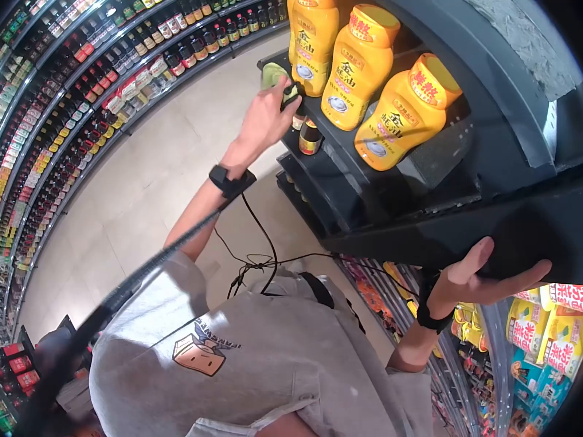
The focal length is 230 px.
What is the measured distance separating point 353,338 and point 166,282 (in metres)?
0.324

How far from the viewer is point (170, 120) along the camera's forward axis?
158.8cm

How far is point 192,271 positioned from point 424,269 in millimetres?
360

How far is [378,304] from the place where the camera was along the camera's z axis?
105.1 cm

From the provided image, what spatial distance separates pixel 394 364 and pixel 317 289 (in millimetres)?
269

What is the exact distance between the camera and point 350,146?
0.360 meters

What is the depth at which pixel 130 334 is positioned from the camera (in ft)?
0.525

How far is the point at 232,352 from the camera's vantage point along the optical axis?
21.9 centimetres

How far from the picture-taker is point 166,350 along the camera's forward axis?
0.553 feet

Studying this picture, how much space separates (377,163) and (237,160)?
22.1 centimetres

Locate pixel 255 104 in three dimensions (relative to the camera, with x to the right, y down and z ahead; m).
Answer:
(-0.055, -0.186, 0.329)

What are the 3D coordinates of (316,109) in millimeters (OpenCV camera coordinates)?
(48, -194, 368)

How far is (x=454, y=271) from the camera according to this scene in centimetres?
17.6

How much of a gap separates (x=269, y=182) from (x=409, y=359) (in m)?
1.502

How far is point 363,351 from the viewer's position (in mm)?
314

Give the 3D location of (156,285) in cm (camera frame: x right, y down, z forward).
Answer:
(-18.3, 9.2, 25.6)

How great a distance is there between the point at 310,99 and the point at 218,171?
8.35 inches

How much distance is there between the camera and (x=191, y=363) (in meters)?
0.175
